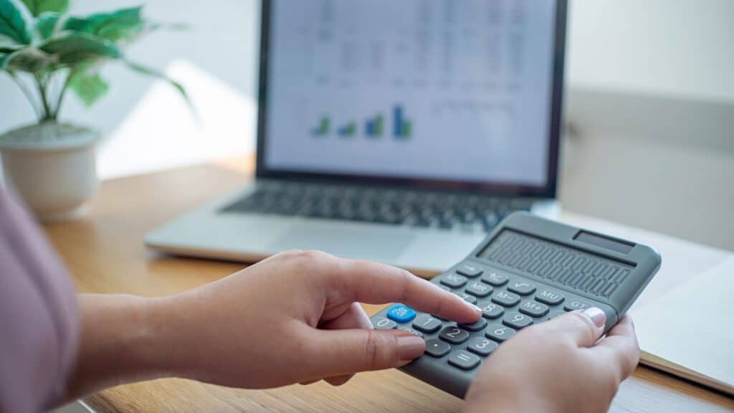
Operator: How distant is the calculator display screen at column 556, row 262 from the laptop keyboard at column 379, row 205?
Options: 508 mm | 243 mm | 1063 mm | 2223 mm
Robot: 243 mm
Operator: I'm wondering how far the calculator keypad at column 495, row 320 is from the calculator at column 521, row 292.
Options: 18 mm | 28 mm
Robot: 28 mm
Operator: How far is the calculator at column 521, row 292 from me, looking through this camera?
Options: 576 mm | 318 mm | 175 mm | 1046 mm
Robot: 576 mm
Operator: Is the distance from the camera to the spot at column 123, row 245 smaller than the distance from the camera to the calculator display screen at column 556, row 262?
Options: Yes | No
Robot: No
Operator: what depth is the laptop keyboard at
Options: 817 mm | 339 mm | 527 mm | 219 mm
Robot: 817 mm
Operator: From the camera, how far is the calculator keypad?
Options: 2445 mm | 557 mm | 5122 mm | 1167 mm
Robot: 557 mm
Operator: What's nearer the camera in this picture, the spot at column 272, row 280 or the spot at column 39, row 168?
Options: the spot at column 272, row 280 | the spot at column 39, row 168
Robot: the spot at column 272, row 280
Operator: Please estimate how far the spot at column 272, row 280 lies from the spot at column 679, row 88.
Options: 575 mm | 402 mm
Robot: 575 mm
